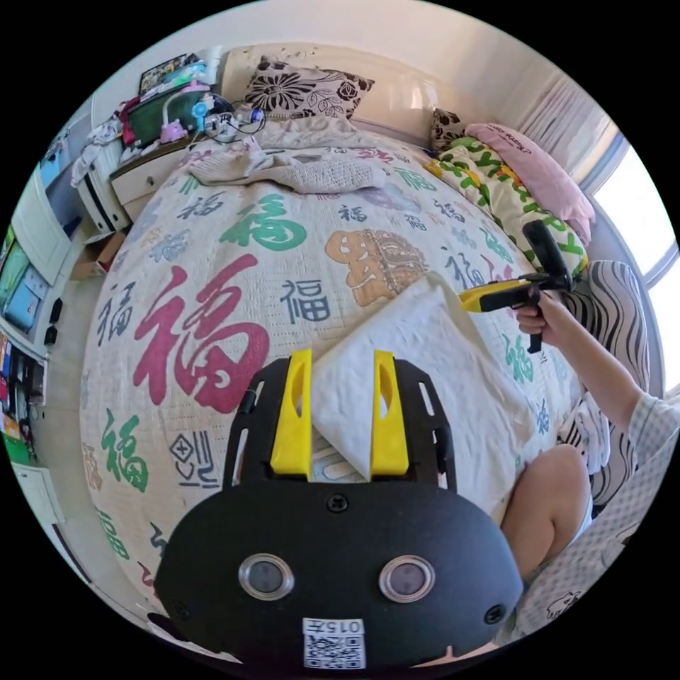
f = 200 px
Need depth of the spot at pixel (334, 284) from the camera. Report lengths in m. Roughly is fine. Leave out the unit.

0.34

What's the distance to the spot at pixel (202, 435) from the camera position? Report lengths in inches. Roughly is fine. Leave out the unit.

8

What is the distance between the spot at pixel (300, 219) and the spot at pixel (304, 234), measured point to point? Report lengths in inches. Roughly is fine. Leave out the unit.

2

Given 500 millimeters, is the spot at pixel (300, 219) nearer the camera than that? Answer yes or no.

Yes.

